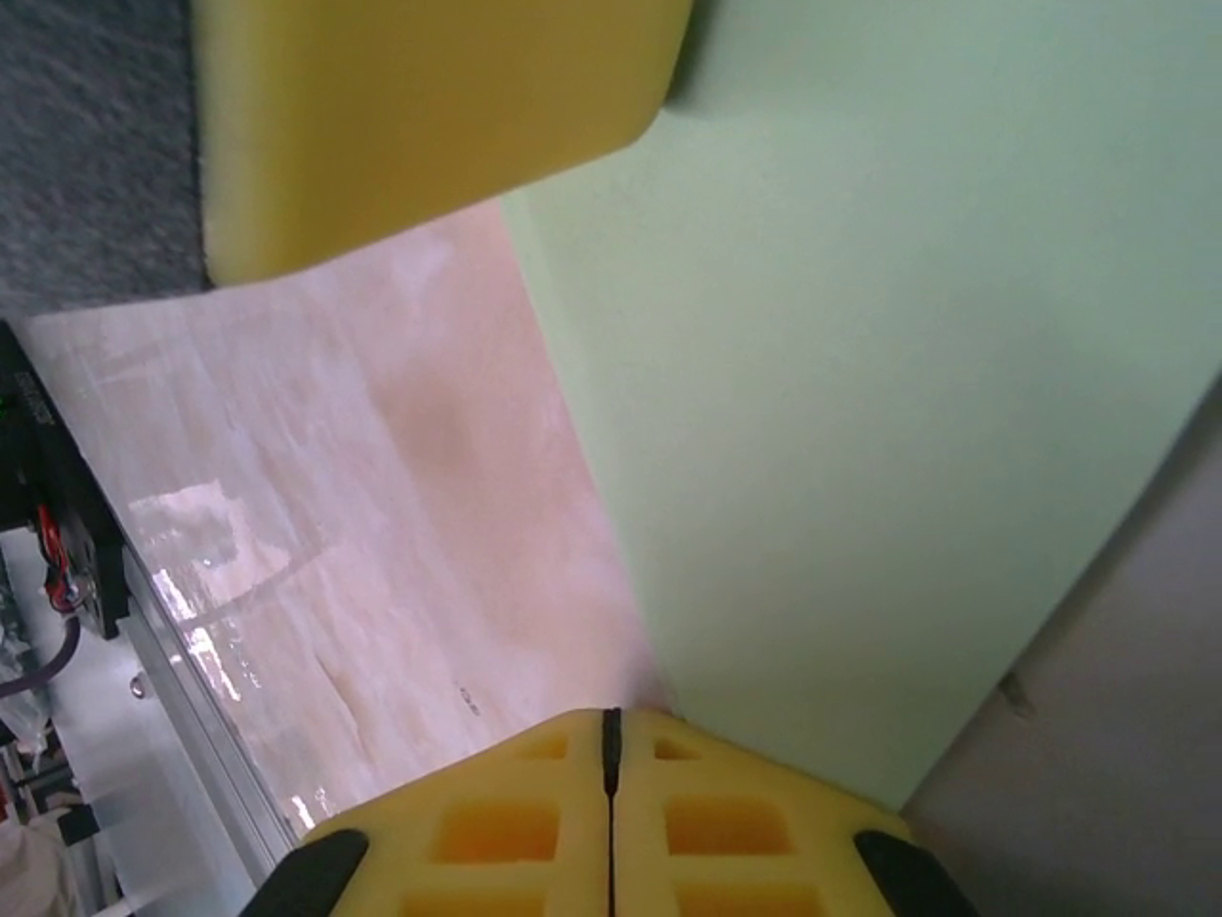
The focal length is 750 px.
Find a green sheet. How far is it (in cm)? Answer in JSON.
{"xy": [881, 319], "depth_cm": 5.9}
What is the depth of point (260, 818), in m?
0.244
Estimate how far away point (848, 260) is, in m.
0.060
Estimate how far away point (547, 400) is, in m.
0.091
